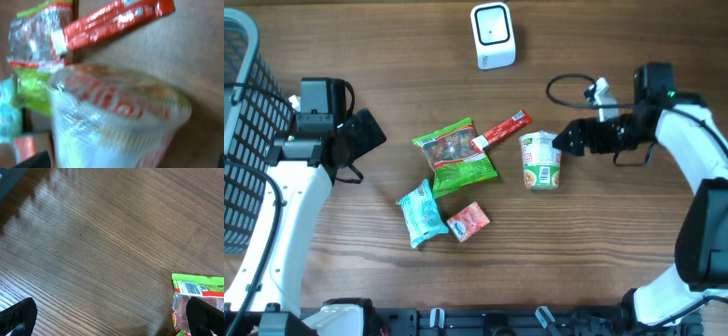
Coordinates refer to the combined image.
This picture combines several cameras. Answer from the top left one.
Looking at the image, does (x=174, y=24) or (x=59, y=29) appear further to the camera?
(x=59, y=29)

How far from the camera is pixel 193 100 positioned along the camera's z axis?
14.6 centimetres

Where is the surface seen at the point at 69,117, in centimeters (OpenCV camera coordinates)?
(-2.2, 1.8, 10.6)

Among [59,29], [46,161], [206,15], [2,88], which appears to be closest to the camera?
[46,161]

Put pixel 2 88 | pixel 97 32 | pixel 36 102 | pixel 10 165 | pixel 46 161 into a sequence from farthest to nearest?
1. pixel 10 165
2. pixel 2 88
3. pixel 36 102
4. pixel 97 32
5. pixel 46 161

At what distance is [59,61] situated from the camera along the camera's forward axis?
24.4 centimetres

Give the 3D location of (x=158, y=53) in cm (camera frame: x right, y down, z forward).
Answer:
(4.1, -2.7, 16.9)

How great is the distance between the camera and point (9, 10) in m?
0.395

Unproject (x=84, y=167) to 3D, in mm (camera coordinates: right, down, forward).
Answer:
(-15, 47, 108)

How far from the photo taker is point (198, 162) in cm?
14.3

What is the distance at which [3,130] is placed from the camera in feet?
1.123

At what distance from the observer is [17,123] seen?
1.123 ft

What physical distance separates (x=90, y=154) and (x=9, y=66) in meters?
0.355

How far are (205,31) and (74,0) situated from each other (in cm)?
17.4

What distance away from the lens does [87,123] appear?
100 mm

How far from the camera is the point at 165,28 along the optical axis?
0.164 m

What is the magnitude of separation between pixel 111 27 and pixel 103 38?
1.6 cm

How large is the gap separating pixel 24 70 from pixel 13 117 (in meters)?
0.107

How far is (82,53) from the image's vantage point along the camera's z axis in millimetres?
242

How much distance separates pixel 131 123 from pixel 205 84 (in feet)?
0.261

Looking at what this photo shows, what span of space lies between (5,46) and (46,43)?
7.94 inches

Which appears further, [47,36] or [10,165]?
[10,165]

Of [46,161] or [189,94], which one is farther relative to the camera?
[189,94]
